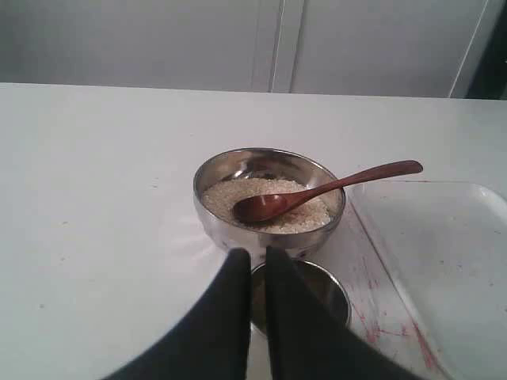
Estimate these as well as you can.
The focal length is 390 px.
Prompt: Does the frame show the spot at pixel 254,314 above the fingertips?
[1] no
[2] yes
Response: 1

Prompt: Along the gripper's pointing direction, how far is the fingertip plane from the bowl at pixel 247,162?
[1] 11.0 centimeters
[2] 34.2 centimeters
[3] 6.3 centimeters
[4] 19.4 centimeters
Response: 2

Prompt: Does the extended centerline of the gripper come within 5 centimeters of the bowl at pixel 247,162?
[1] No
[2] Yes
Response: 1

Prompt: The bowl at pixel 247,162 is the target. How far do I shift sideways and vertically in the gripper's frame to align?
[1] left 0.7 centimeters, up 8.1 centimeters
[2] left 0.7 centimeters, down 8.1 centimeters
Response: 2

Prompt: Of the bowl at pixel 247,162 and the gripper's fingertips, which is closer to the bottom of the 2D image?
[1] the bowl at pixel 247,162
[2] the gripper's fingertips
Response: 2

